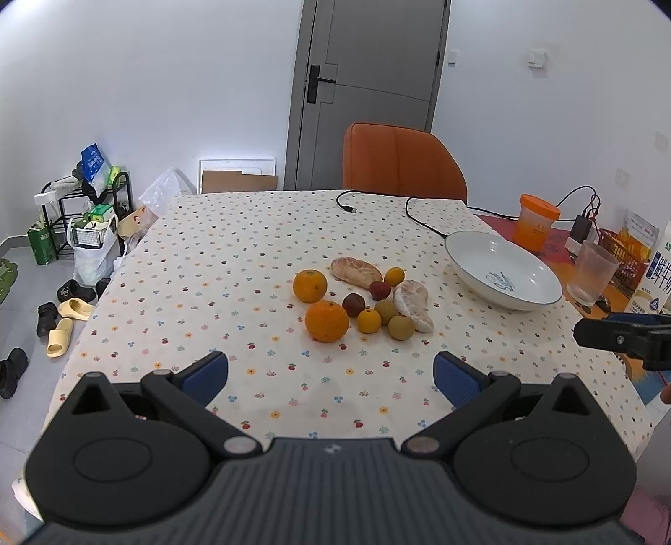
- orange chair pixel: <403, 164>
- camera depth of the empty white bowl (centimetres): 46.8
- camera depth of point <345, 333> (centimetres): 30.5
